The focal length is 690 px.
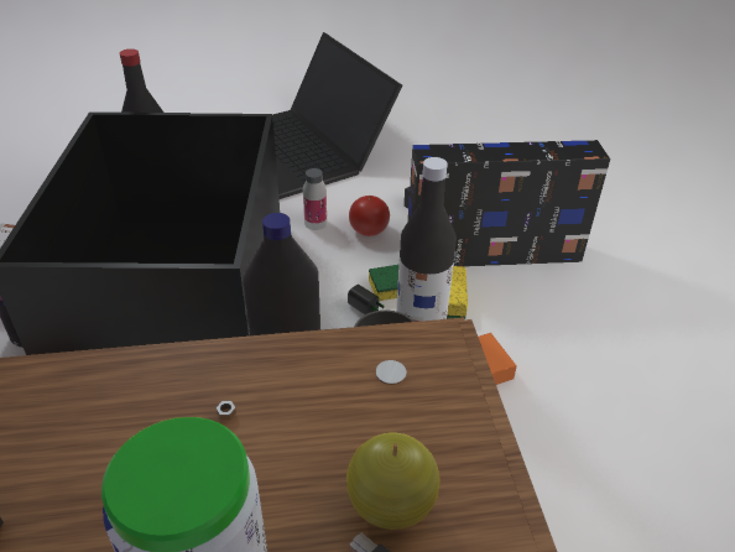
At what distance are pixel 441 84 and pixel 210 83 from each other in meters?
0.58

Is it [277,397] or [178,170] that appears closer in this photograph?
[277,397]

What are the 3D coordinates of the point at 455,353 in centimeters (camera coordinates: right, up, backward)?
(7.6, -6.6, -59.2)

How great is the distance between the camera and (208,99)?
5.428 ft

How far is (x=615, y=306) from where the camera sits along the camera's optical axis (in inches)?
43.96

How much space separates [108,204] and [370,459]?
35.82 inches

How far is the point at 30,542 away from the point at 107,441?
85 millimetres

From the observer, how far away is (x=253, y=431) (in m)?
0.53

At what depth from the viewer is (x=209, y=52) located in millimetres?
1870

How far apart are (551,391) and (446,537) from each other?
55.5 cm

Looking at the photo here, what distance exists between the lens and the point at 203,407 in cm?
54.3

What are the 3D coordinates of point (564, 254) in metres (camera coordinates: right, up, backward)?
(0.340, 0.037, -1.187)

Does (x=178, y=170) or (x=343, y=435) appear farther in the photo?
(x=178, y=170)

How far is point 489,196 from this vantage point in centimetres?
109.5

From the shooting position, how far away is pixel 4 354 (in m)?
1.01

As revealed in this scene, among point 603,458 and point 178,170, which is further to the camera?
point 178,170

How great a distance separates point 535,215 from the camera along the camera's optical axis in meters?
1.13
